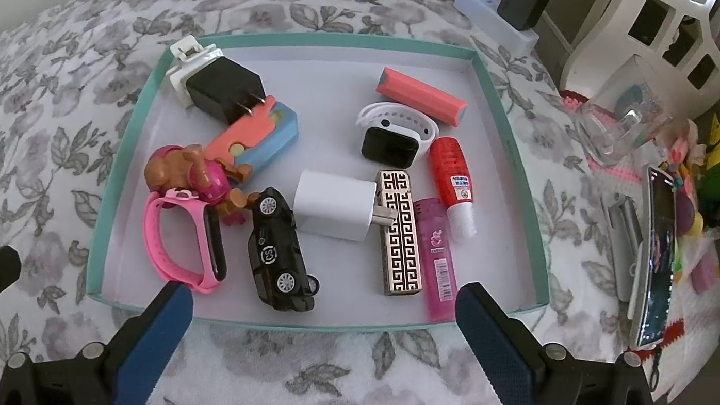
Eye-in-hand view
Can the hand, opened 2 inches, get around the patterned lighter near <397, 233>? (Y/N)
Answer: Y
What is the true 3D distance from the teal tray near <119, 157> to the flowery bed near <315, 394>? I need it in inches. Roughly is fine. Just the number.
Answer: 8
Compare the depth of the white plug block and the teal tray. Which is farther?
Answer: teal tray
